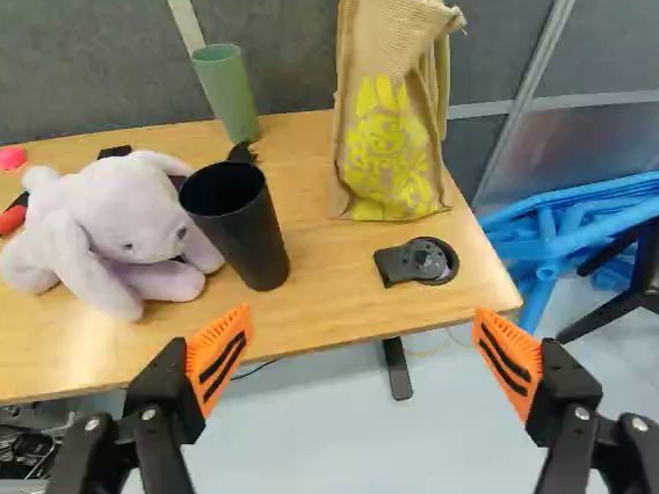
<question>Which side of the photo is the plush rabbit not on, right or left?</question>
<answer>Right</answer>
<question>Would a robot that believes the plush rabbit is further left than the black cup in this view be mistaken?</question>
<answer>No</answer>
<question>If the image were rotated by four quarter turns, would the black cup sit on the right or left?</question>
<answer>Left</answer>
